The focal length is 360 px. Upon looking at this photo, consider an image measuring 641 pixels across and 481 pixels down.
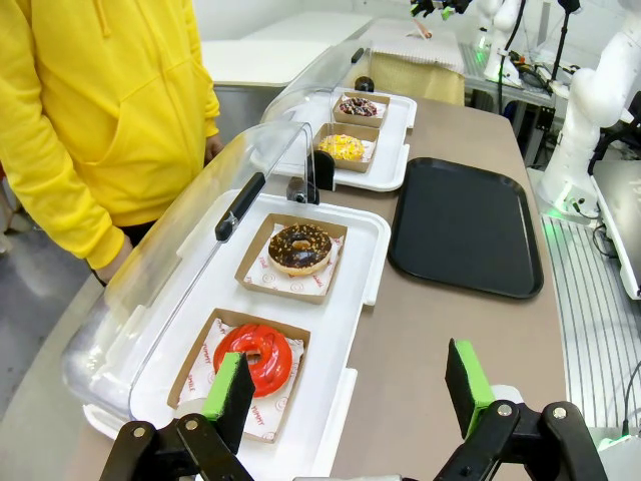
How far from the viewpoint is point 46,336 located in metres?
1.474

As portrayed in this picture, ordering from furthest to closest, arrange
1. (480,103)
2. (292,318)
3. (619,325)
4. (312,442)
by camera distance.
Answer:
(480,103) > (619,325) > (292,318) > (312,442)

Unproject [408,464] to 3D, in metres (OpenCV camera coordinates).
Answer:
(0.089, 0.227, 0.351)

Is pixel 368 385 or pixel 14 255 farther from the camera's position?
pixel 14 255

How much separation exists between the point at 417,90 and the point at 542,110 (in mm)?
1031

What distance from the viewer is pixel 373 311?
493mm

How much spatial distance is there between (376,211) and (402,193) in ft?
0.232

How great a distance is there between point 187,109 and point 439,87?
127.2 centimetres

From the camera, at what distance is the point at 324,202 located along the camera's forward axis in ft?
2.141

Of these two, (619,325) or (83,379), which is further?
(619,325)

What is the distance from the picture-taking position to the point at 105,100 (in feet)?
1.440

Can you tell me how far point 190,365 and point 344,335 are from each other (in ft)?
0.647

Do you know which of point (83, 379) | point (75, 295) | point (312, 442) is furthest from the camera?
point (75, 295)

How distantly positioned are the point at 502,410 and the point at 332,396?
33.0 cm

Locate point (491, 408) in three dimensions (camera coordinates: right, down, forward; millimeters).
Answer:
(50, 45, 97)

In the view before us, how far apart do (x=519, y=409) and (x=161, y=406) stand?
0.410 m

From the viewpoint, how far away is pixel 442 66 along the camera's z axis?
4.606 feet

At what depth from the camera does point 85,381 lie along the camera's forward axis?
235mm

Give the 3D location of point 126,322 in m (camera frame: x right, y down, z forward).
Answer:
(-0.168, 0.052, 0.267)

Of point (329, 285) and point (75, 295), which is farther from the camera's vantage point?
point (75, 295)

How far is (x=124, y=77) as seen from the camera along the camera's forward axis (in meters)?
0.446

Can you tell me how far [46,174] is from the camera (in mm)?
408

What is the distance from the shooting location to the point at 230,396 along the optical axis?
11.9 cm
